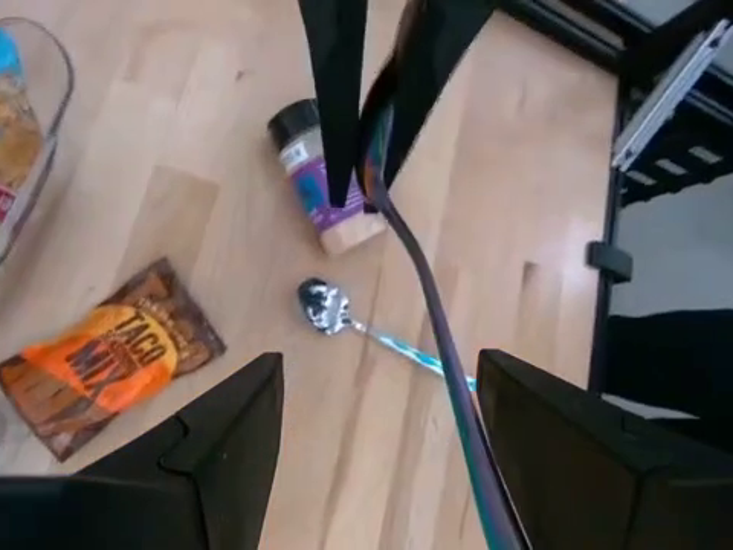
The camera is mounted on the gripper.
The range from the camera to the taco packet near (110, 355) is 29.3cm.
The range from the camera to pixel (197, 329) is 33.0cm.
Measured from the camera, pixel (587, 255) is 50.5cm away.
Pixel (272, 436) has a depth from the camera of 9.4cm.
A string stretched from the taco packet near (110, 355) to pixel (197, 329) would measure 5.8cm.
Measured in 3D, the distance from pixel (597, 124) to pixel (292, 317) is 39.9cm.
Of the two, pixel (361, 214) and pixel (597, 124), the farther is pixel (597, 124).
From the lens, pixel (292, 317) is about 36.8cm away.
